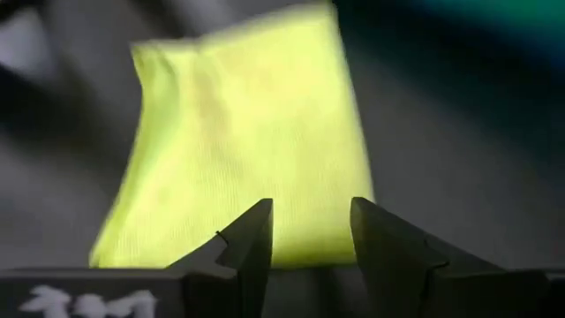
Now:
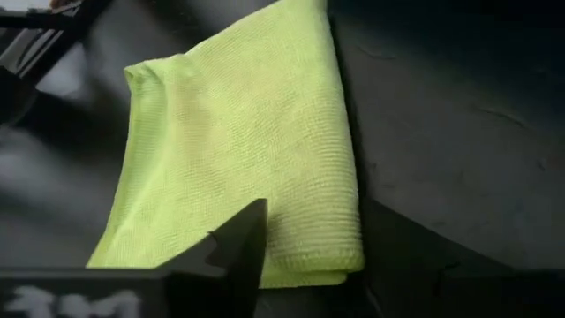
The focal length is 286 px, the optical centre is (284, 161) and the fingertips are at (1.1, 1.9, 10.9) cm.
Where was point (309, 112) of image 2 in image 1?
[328, 124]
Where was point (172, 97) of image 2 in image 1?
[189, 90]
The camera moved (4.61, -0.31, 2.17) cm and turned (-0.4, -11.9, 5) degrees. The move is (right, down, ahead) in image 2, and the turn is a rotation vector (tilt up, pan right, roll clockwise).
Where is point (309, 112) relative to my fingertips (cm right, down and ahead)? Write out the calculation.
In image 1: (328, 124)
Lens distortion: small
With the camera's turn undone = (328, 124) rotated by (0.4, 11.9, -5) degrees = (388, 113)
Parallax in x = 388 - 309 = 79 px
Pixels from centre = 388 - 284 = 104 px
Depth = (focal length * move right - pixels from centre * move ahead) / parallax = (286 * 4.61 - 104 * 2.17) / 79 = (1318.46 - 225.68) / 79 = 1092.78 / 79 = 13.8 cm
Right of the camera = (x - centre x) * depth / focal length = (309 - 284) * 13.8 / 286 = 1.2 cm
Down from the camera = (y - centre y) * depth / focal length = (112 - 161) * 13.8 / 286 = -2.4 cm
From the fingertips = (right, down, depth) - fingertips = (1.2, -2.4, 13.8) - (1.1, 1.9, 10.9) = (0.1, -4.3, 2.9) cm
Between the fingers? no
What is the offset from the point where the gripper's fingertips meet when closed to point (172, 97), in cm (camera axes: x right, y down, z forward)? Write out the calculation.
In image 1: (189, 90)
Lens distortion: small
With the camera's turn undone = (189, 90) rotated by (0.4, 11.9, -5) degrees = (246, 97)
Parallax in x = 246 - 172 = 74 px
Pixels from centre = 246 - 284 = -38 px
Depth = (focal length * move right - pixels from centre * move ahead) / parallax = (286 * 4.61 - (-38) * 2.17) / 74 = (1318.46 - (-82.46)) / 74 = 1400.92 / 74 = 18.9 cm
Right of the camera = (x - centre x) * depth / focal length = (172 - 284) * 18.9 / 286 = -7.4 cm
Down from the camera = (y - centre y) * depth / focal length = (97 - 161) * 18.9 / 286 = -4.2 cm
From the fingertips = (right, down, depth) - fingertips = (-7.4, -4.2, 18.9) - (1.1, 1.9, 10.9) = (-8.5, -6.1, 8.0) cm
Between the fingers? no
